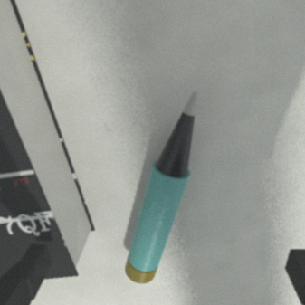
does the point at (x=120, y=304) sit further than 30 centimetres away from the lens
Reply YES or NO.
NO
Camera-wise, the marker at (x=162, y=199) or the point at (x=105, y=248), which is closer?
The marker at (x=162, y=199)
What's the camera depth reading for the point at (x=299, y=64)? No need to be exact. Say it as you would aloud.
Eleven centimetres
What distance separates the point at (x=109, y=295) from the camera? No need to be exact. Say it as you would aloud.
Nineteen centimetres
Is the point at (x=20, y=247) more in the foreground than the point at (x=222, y=289)? Reply YES or NO.
YES
